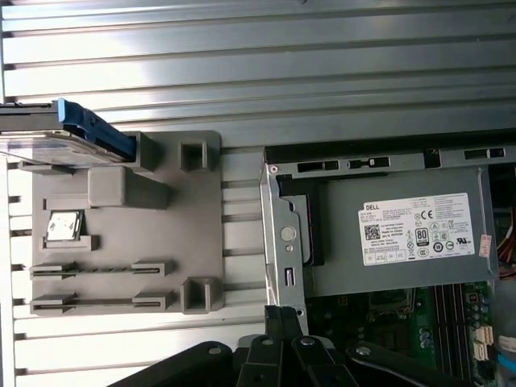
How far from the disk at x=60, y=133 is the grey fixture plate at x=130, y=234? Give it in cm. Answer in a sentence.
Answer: From the grey fixture plate at x=130, y=234 to the disk at x=60, y=133 it is 16.5 centimeters.
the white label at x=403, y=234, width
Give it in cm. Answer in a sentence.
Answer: The width across the white label at x=403, y=234 works out to 4.3 centimeters.
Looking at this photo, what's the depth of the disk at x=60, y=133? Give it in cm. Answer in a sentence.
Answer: Seen from the camera, the disk at x=60, y=133 lies at a depth of 22.6 centimeters.
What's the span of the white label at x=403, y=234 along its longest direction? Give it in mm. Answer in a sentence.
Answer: Along its longest axis, the white label at x=403, y=234 measures 77 millimeters.
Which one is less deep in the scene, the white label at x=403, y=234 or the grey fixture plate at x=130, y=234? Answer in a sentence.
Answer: Measured from the camera, the closer of the white label at x=403, y=234 and the grey fixture plate at x=130, y=234 is the white label.
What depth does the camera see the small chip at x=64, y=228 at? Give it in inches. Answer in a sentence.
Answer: The depth of the small chip at x=64, y=228 is 14.0 inches.
